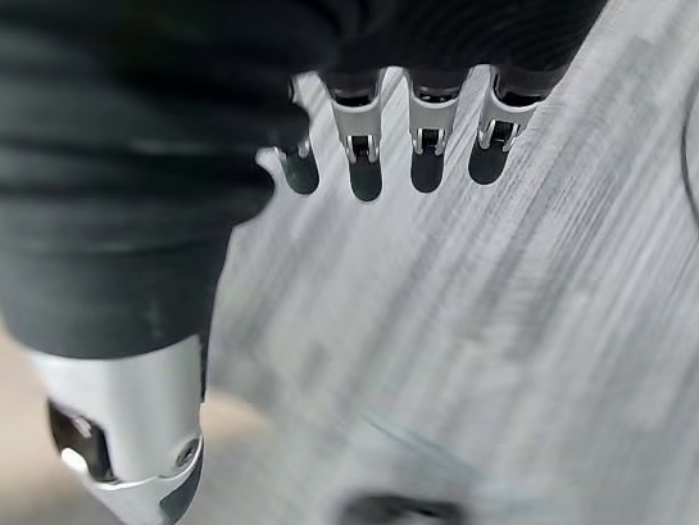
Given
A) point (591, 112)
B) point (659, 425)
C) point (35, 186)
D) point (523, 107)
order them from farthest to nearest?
point (591, 112), point (659, 425), point (523, 107), point (35, 186)

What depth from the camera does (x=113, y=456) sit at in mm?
62

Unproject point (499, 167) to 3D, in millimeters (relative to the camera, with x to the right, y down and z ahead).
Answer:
(65, -41, 177)

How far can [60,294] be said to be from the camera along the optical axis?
0.154ft

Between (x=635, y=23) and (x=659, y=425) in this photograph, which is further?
(x=635, y=23)

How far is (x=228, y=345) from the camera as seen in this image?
24.50 inches

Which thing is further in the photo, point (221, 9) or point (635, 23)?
point (635, 23)

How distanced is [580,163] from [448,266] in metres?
0.234

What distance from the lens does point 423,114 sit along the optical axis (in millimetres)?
155

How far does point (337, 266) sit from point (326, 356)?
5.40 inches

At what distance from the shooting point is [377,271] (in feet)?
1.983

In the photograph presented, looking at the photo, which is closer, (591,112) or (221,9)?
(221,9)

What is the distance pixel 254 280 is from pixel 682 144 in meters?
0.640

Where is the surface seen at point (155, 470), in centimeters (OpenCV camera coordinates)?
(-3.4, 3.6, 6.9)

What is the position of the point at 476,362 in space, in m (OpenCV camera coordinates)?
(0.172, 0.136, 0.539)

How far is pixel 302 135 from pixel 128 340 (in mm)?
43

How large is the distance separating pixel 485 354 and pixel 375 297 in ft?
0.564

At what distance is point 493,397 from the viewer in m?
0.527

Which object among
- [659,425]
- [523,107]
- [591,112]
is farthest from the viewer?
[591,112]

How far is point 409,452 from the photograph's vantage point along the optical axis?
0.532m

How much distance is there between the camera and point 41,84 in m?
0.038

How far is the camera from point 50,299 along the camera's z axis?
47 millimetres
